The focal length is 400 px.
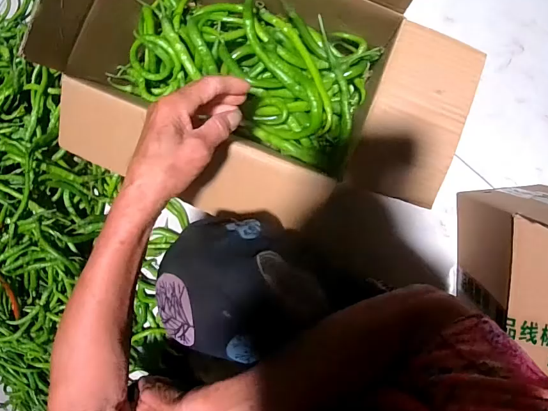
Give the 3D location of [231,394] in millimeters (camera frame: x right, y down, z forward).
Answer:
(-37, 157, 300)

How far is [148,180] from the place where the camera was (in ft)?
0.987

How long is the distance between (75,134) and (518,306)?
647 millimetres

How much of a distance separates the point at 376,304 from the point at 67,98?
1.336 feet

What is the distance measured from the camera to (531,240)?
453 mm

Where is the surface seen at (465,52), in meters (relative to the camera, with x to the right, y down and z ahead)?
(0.196, -0.155, 0.349)

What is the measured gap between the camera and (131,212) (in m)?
0.300

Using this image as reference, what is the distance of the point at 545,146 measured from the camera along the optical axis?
67.3cm

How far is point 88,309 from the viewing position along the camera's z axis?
11.35 inches

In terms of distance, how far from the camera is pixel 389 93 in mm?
368

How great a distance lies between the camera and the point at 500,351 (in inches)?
9.21

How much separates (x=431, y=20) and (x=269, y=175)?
1.639ft

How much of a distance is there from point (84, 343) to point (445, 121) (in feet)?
1.276

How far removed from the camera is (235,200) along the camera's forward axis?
42.7 cm

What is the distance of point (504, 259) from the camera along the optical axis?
50.5 cm

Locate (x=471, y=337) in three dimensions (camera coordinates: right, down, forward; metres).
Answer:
(0.144, 0.103, 0.257)
